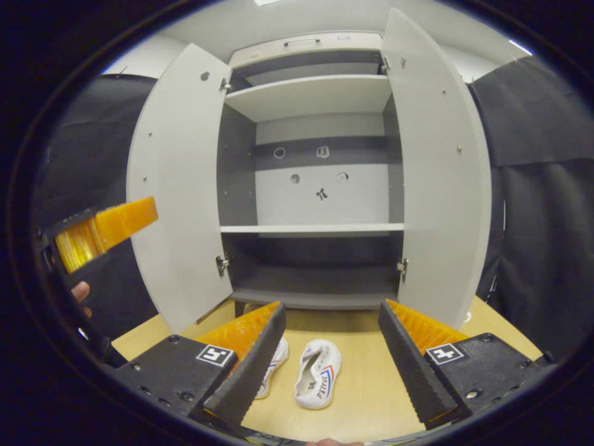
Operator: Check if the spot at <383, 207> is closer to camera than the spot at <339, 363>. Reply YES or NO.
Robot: NO
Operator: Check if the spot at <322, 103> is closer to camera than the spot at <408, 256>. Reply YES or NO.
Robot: NO
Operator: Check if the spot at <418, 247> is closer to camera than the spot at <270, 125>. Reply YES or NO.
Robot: YES
